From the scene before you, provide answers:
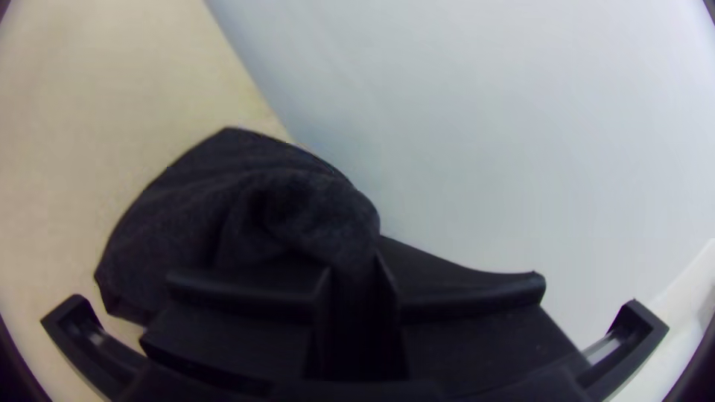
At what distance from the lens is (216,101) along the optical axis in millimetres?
236

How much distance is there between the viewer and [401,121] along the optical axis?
0.31 metres

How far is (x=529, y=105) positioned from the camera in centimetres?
25.6

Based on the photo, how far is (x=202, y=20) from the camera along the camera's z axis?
0.26m

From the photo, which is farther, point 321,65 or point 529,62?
point 321,65

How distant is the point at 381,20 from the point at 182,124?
247mm

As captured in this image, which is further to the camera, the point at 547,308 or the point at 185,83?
the point at 547,308

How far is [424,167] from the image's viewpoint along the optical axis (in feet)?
1.07

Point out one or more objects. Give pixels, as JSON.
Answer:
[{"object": "t-shirt", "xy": [245, 201]}]

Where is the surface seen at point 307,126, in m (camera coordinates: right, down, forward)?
(-0.069, -0.061, 0.345)

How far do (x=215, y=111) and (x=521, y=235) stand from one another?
435 mm

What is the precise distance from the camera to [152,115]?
0.539 feet

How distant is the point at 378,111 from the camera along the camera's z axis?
314 mm

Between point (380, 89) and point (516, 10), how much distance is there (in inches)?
8.09

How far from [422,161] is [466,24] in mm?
183

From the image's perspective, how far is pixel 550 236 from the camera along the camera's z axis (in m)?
0.31

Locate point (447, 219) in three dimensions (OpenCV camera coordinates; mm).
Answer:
(127, 70, 345)
